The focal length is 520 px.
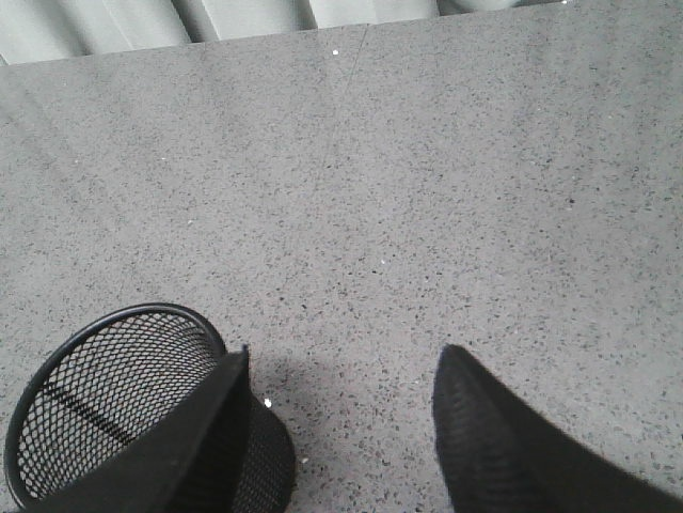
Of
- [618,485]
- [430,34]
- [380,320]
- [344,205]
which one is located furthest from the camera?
[430,34]

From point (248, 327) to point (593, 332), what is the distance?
0.198 meters

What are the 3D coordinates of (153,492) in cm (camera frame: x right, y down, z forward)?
(-2.4, 3.0, 6.5)

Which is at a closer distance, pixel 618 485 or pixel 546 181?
pixel 618 485

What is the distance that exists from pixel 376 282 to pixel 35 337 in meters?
0.239

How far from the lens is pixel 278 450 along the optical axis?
24.6 centimetres

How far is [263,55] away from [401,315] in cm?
36.1

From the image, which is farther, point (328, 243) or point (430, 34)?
point (430, 34)

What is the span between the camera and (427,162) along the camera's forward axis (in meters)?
0.388

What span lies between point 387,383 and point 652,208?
0.625 feet

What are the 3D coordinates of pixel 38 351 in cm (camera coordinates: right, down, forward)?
(-20.6, 7.1, 35.4)

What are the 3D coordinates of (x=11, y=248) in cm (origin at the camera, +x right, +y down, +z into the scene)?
(-27.5, 0.3, 43.4)

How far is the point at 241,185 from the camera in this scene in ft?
1.377

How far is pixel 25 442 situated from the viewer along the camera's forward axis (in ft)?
0.676

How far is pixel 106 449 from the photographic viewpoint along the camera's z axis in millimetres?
246

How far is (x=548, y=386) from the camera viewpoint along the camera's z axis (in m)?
0.262

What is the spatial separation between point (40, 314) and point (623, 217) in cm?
39.5

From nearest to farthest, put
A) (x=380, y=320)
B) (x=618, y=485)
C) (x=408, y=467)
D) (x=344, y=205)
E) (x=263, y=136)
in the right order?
1. (x=618, y=485)
2. (x=408, y=467)
3. (x=380, y=320)
4. (x=344, y=205)
5. (x=263, y=136)

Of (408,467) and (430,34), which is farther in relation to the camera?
(430,34)

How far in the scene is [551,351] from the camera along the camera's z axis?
0.897ft

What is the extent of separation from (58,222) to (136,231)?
83mm

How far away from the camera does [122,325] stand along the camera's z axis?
22.9cm

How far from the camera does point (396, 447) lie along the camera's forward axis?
10.22 inches
